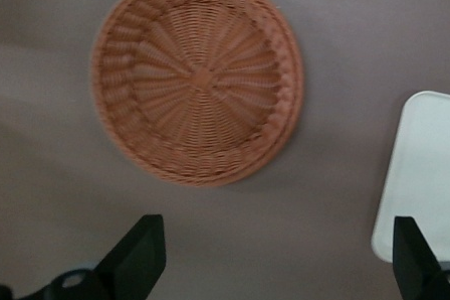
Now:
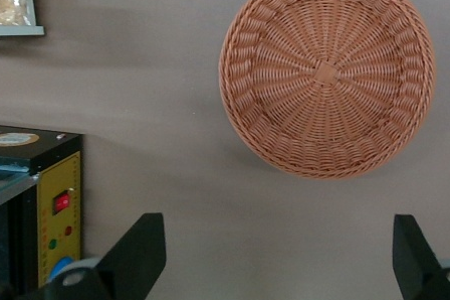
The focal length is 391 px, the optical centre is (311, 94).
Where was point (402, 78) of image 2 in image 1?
[278, 94]
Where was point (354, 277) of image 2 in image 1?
[214, 294]
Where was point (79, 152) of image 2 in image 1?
out of view
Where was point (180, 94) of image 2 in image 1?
[63, 79]
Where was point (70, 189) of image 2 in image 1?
out of view
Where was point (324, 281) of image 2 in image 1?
[184, 294]
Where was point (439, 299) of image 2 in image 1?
on the gripper
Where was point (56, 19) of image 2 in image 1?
out of view
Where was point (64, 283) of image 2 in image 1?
on the gripper
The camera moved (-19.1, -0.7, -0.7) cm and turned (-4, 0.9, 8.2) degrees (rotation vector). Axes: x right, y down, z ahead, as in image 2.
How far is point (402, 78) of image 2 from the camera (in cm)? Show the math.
Same point in image 1: (278, 94)
Lens distortion: small
Corrected for the turn = (278, 94) rotated by (4, -0.9, -8.2) degrees = (270, 72)
Parallax in x = 270 − 402 = -132 px
Pixels from centre = 270 − 311 = -41 px
Depth = (focal length × move right − pixels from centre × move ahead) ÷ parallax = (391 × (-19.1) − (-41) × (-0.7)) ÷ (-132) = (-7468.1 − 28.7) ÷ (-132) = -7496.8 ÷ (-132) = 56.8 cm
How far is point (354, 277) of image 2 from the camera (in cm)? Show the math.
Same point in image 1: (214, 294)
Lens distortion: small
Corrected for the turn = (214, 294) rotated by (4, -0.9, -8.2) degrees = (238, 273)
Parallax in x = 238 − 354 = -116 px
Pixels from centre = 238 − 311 = -73 px
Depth = (focal length × move right − pixels from centre × move ahead) ÷ parallax = (391 × (-19.1) − (-73) × (-0.7)) ÷ (-116) = (-7468.1 − 51.1) ÷ (-116) = -7519.2 ÷ (-116) = 64.8 cm
